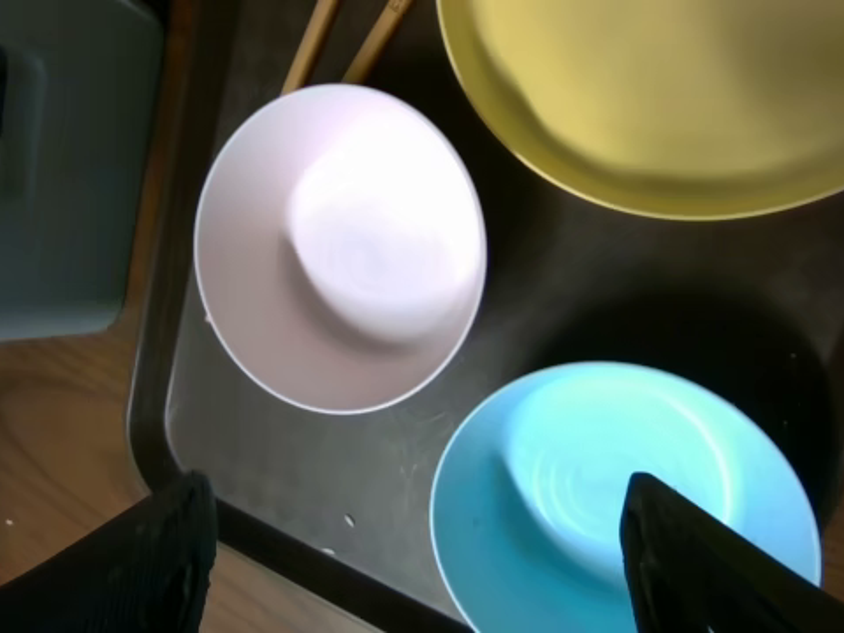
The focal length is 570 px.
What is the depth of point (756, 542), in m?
0.20
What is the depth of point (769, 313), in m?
0.20
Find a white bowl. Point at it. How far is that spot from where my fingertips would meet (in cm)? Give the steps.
Where the fingertips would meet: pixel (410, 523), depth ≈ 9.5 cm
White bowl: pixel (340, 243), depth ≈ 25.7 cm
Ahead = object depth - fingertip depth = 25.7 - 9.5 = 16.2 cm
Right of the fingertips ≈ -3.2 cm
Down from the fingertips ≈ -6.6 cm
Straight-line distance = sqrt(ahead^2 + right^2 + down^2) = sqrt(16.2^2 + (-3.2)^2 + (-6.6)^2) = 17.8 cm
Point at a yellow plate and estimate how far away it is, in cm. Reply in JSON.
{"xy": [695, 108], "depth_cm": 20.4}
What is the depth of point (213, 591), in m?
0.31
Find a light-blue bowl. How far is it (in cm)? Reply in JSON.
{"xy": [586, 422], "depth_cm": 22.7}
